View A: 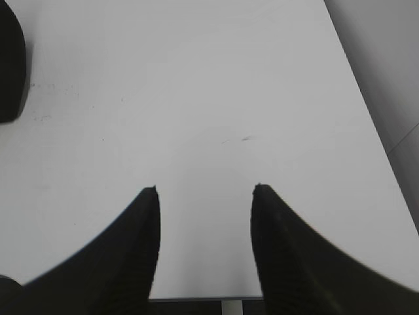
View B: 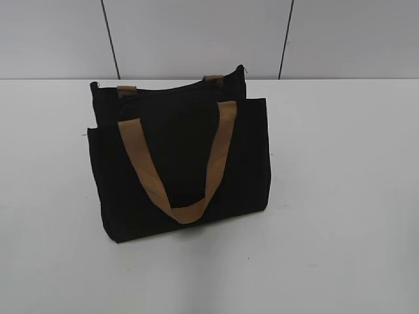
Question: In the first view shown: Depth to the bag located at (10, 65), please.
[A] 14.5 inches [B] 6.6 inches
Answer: [A] 14.5 inches

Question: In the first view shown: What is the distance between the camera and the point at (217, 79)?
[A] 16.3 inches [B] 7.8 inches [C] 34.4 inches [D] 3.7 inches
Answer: [A] 16.3 inches

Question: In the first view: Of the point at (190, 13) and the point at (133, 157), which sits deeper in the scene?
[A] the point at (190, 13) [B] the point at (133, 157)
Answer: [A] the point at (190, 13)

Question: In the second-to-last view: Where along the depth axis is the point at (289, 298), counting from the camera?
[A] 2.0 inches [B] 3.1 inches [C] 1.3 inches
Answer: [B] 3.1 inches

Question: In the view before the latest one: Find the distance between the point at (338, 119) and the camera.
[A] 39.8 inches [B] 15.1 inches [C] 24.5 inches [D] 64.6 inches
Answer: [B] 15.1 inches

